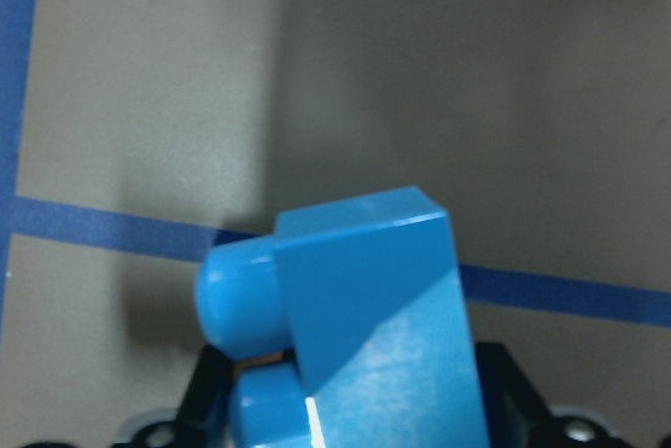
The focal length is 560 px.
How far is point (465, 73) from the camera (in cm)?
15.2
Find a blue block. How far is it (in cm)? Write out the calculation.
Location: (352, 286)
Opposite edges: (235, 358), (465, 315)
Apparent size = √((465 − 235)² + (358 − 315)²) = 234 px
Actual size ≈ 5.6 cm
Depth = focal length × actual size / apparent size = 560 × 5.6 / 234 = 13.4 cm
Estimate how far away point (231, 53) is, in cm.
15.1
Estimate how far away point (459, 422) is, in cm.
12.5
